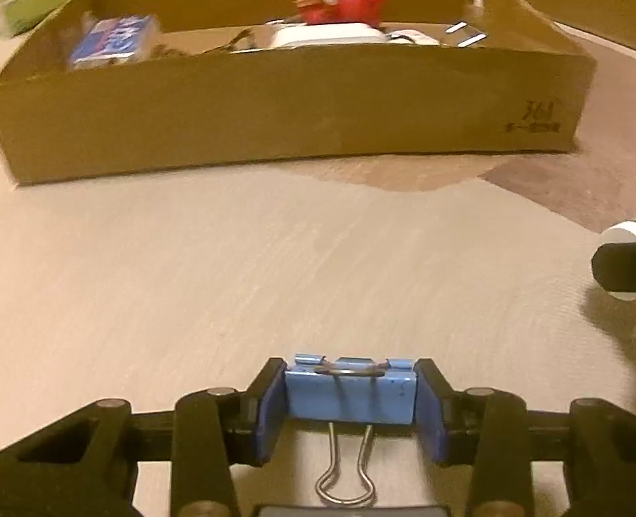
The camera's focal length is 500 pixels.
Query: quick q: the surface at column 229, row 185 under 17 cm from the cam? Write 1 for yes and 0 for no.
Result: 0
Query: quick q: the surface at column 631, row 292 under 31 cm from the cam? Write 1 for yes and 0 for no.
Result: 1
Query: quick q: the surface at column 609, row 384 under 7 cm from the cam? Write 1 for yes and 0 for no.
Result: 0
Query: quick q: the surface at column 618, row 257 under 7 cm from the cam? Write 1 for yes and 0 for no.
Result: 0
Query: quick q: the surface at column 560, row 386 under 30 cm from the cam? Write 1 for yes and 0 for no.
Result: 1
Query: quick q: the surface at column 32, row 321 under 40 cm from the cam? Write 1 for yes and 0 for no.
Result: 1
